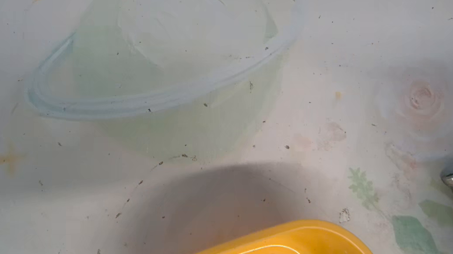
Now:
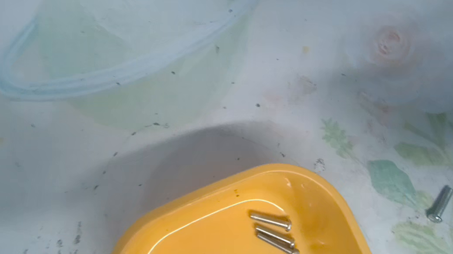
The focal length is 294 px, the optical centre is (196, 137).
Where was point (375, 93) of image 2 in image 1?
[404, 147]
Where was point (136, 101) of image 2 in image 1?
[166, 130]
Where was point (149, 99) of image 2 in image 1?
[179, 129]
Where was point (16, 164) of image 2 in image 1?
[39, 183]
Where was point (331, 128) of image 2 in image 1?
[359, 179]
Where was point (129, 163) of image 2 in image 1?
[154, 193]
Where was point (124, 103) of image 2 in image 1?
[154, 130]
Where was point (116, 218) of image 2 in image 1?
[136, 250]
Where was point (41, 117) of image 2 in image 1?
[69, 136]
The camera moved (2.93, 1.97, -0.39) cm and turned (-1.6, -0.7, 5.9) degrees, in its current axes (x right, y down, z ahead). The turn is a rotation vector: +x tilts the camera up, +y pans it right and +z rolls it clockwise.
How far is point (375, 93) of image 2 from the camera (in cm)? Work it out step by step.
In image 1: (404, 147)
Lens distortion: small
Without the rotation = (404, 147) rotated by (1.6, 0.7, -5.9) degrees = (409, 117)
Parallax in x = 409 - 375 = 34 px
Pixels from centre = 409 - 196 = 213 px
Depth = (focal length * move right - pixels from centre * move ahead) / parallax = (294 * 2.93 - 213 * (-0.39)) / 34 = (861.42 - (-83.07)) / 34 = 944.49 / 34 = 27.8 cm
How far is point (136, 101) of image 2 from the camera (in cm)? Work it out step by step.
In image 1: (166, 130)
Lens distortion: small
Without the rotation = (166, 130) rotated by (1.6, 0.7, -5.9) degrees = (169, 125)
Parallax in x = 169 - 136 = 33 px
Pixels from centre = 169 - 196 = -27 px
Depth = (focal length * move right - pixels from centre * move ahead) / parallax = (294 * 2.93 - (-27) * (-0.39)) / 33 = (861.42 - 10.53) / 33 = 850.89 / 33 = 25.8 cm
